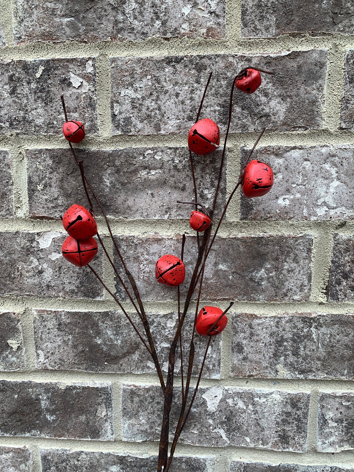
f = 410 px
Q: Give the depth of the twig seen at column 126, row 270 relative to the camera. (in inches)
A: 15.3 inches
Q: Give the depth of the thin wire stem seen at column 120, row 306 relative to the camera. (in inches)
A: 15.5 inches
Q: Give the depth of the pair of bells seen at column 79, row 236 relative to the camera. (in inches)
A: 13.6 inches
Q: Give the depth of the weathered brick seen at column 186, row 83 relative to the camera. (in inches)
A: 15.2 inches
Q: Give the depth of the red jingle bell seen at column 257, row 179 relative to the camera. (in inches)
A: 13.1 inches
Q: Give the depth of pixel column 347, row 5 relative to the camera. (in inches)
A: 14.6 inches
